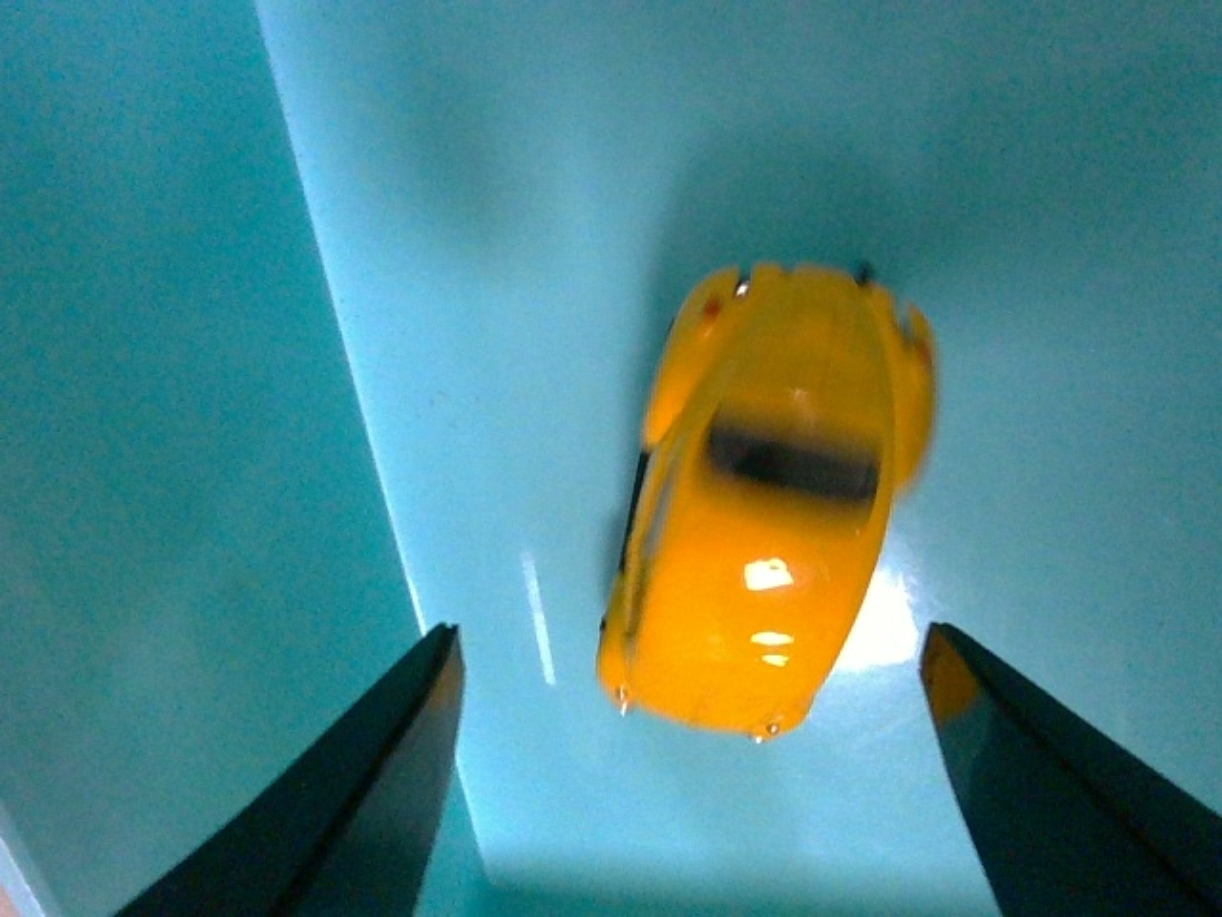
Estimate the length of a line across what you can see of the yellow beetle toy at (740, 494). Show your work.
True size ≈ 4.0 cm
Edges: (638, 472), (887, 526)
Size in the image = √((887 - 638)² + (526 - 472)²) = 255 px
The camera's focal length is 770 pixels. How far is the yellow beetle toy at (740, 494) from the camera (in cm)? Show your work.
Distance = focal length · true size / size in the image = 770 · 4.0 / 255 = 12.1 cm
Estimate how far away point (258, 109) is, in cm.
14.2
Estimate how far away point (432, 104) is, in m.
0.144
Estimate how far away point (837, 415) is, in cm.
11.1
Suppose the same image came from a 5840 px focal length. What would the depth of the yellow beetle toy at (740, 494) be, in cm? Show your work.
Distance = focal length · true size / size in the image = 5840 · 4.0 / 255 = 91.6 cm
